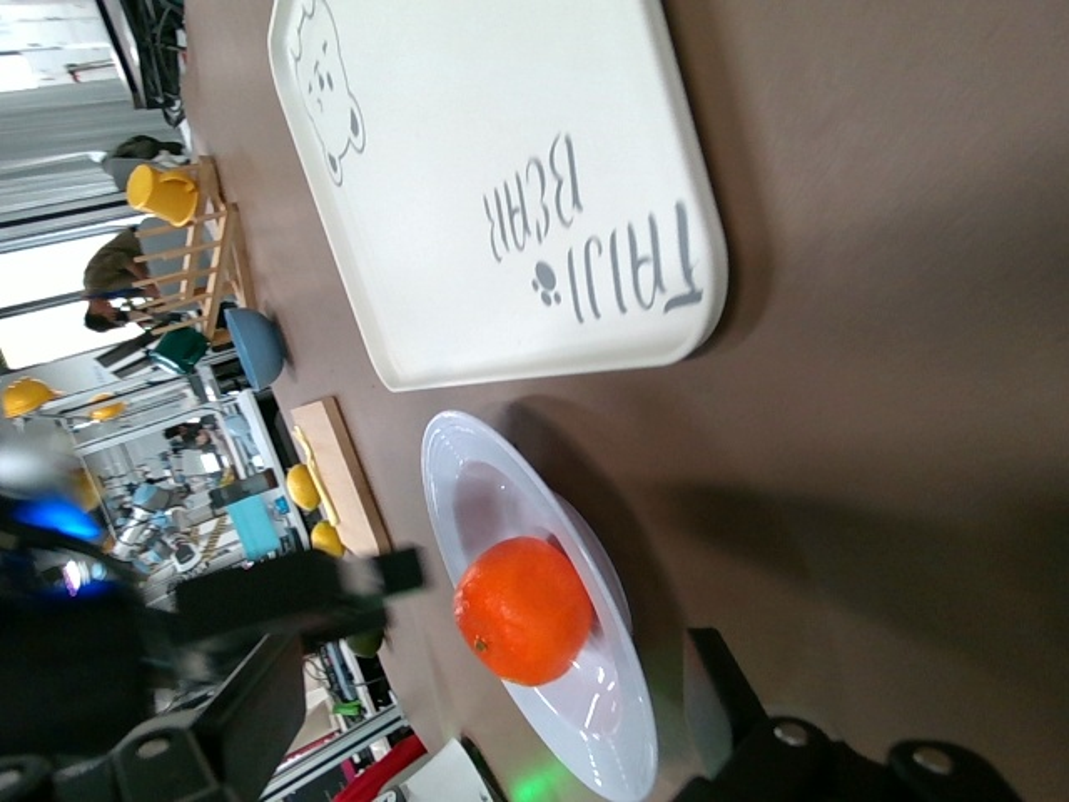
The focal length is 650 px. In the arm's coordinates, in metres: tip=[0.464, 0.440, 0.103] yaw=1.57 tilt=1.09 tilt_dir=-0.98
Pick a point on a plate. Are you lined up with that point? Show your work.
Plate: at (486, 485)
Going straight down, the gripper lands at: (766, 488)
Gap right in the picture ≈ -0.156 m
Gap up in the picture ≈ -0.112 m
Picture right, in the arm's axes = (cos(yaw), sin(yaw)) = (cos(1.57), sin(1.57)) = (0.001, 1.000)
Picture up, in the arm's axes = (-sin(yaw), cos(yaw)) = (-1.000, 0.001)
Move = gap right · picture right + gap up · picture up = -0.156 · (0.001, 1.000) + (-0.112) · (-1.000, 0.001) = (0.112, -0.156) m
Goal = tip + move = (0.464, 0.440) + (0.112, -0.156) = (0.576, 0.284) m
Length of the move = √(0.112² + (-0.156)²) = 0.192 m
Lined up (within 0.02 m)? 0.192 ≥ 0.02, so no
